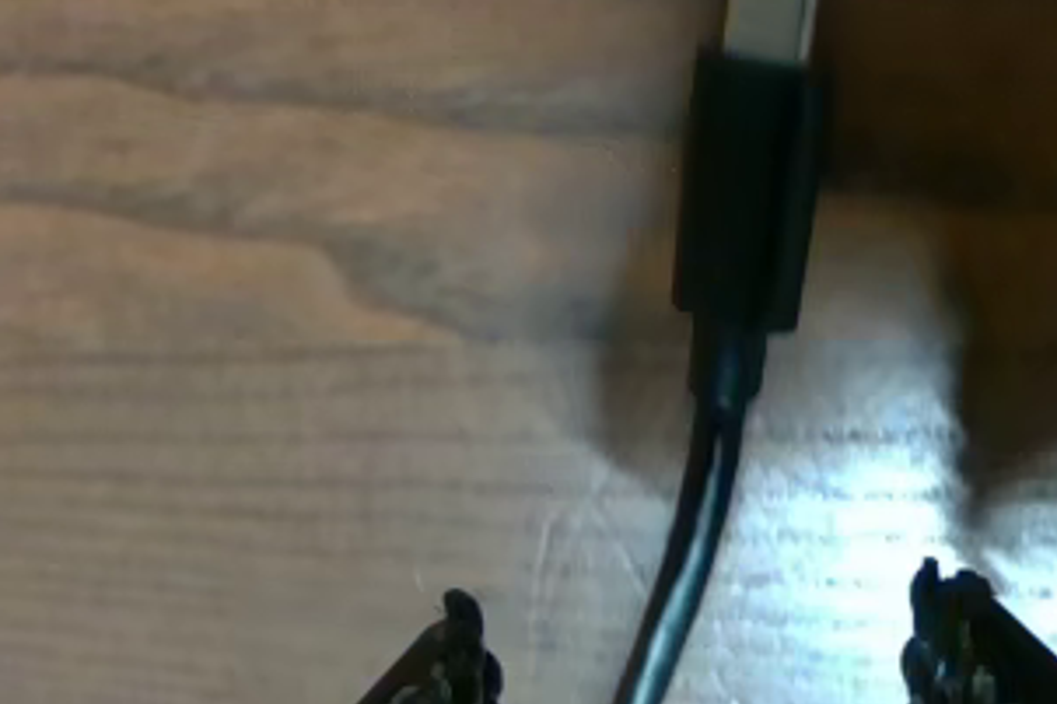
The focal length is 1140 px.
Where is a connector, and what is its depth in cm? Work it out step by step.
Position in the image: (757, 138)
Edge pixels: (683, 177), (815, 196)
Apparent span = √((815 - 683)² + (196 - 177)²) = 133 px
True span ≈ 1.1 cm
Distance from the camera = focal length × true span / apparent span = 1140 × 1.1 / 133 = 9.4 cm
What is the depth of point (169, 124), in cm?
11.6
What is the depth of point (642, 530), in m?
0.117
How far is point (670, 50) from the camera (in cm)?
9.7
